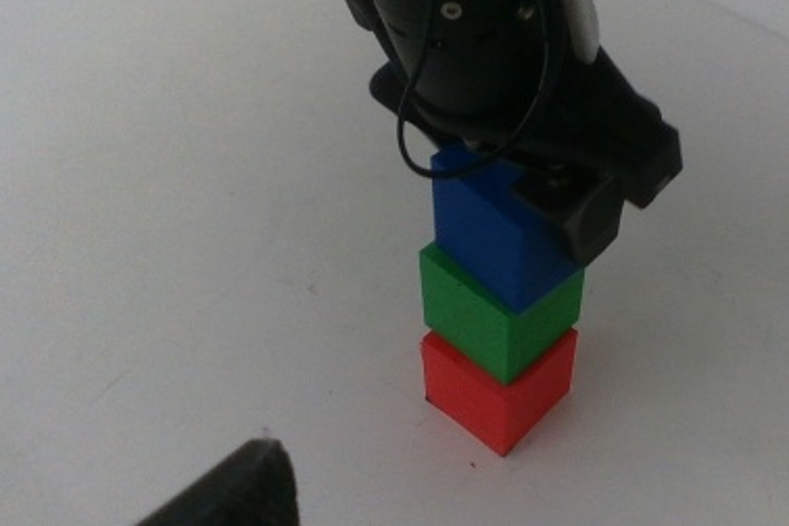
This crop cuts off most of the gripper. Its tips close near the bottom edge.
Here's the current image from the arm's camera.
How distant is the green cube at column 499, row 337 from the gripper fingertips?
0.252 m
